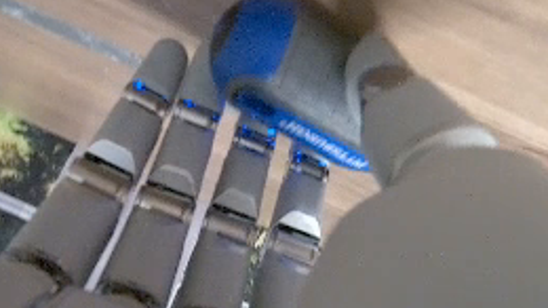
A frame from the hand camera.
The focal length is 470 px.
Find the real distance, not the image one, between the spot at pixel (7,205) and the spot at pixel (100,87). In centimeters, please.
23.5 cm
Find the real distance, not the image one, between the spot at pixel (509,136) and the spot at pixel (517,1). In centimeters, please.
6.2 cm
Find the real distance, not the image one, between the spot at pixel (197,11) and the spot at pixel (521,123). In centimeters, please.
12.1 cm
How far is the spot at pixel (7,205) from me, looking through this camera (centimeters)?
I'd say 46.0 cm.
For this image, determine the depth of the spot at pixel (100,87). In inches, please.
Close to 12.0 in.
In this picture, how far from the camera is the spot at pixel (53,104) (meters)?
It's about 0.382 m away.
